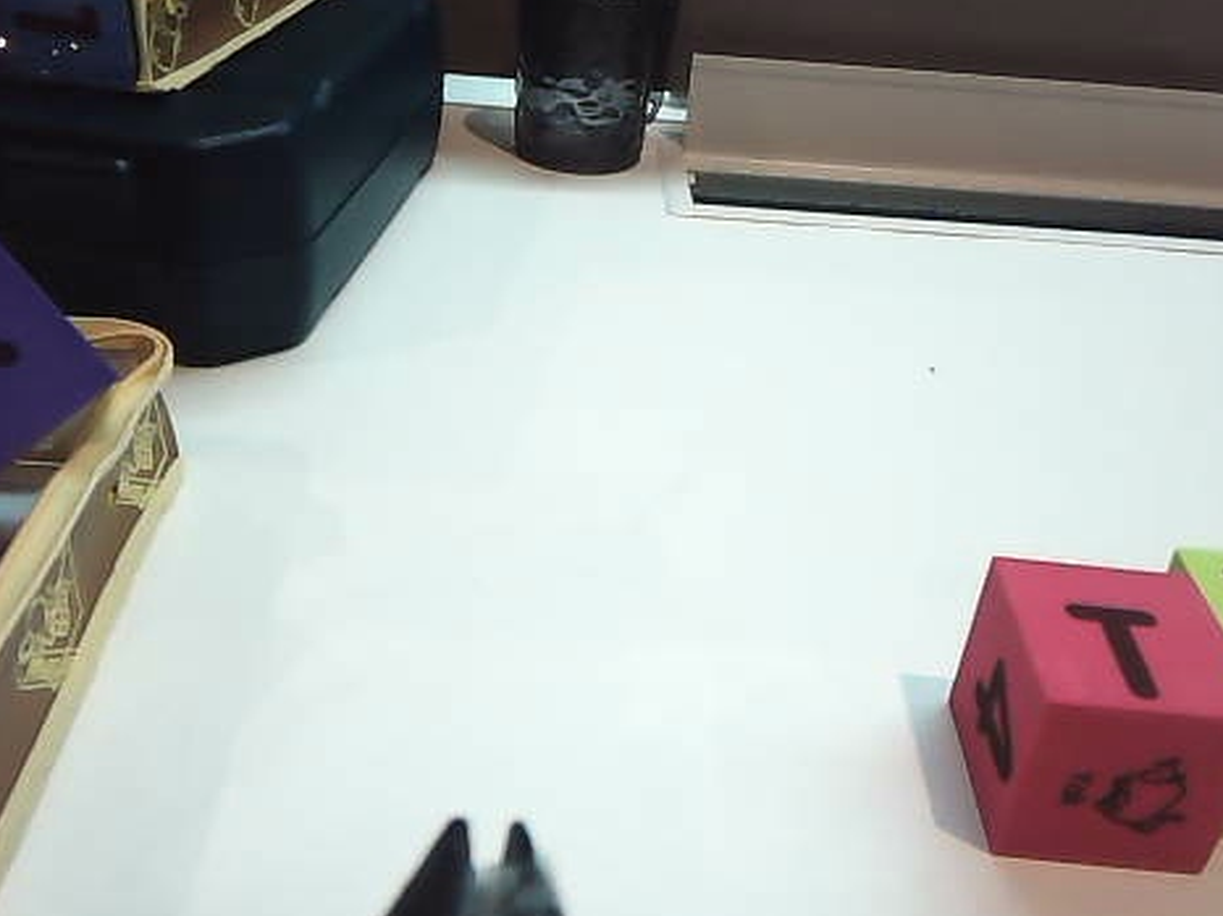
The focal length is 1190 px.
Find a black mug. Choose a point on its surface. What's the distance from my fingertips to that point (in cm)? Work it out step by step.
Where the fingertips would meet: at (483, 869), depth ≈ 9.5 cm
Black mug: at (597, 19), depth ≈ 62.1 cm
Ahead = object depth - fingertip depth = 62.1 - 9.5 = 52.6 cm
Right of the fingertips ≈ 0.8 cm
Down from the fingertips ≈ -23.2 cm
Distance = √(ahead² + right² + down²) = √(52.6² + 0.8² + (-23.2)²) = 57.5 cm
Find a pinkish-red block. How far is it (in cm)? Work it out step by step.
Location: (1111, 715)
Edges: (1099, 862), (1125, 572)
Apparent size = √((1125 - 1099)² + (862 - 572)²) = 291 px
Actual size ≈ 6.9 cm
Depth = focal length · actual size / apparent size = 1190 · 6.9 / 291 = 28.2 cm
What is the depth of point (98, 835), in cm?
26.8
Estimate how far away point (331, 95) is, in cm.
46.1
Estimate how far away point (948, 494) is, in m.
0.414
